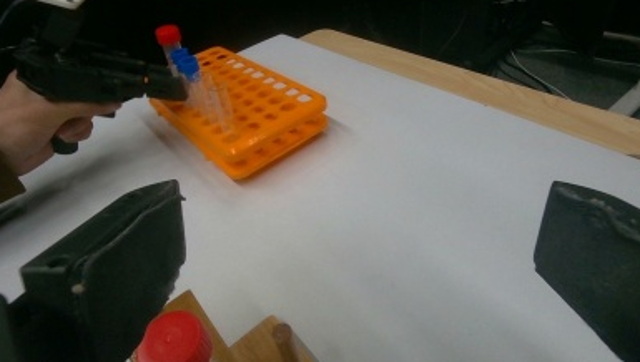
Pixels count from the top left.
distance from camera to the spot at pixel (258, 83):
0.41 meters
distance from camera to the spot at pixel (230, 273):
0.29 meters
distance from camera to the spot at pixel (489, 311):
0.24 meters
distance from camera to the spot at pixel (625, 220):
0.07 meters
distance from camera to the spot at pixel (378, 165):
0.35 meters
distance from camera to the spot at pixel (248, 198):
0.34 meters
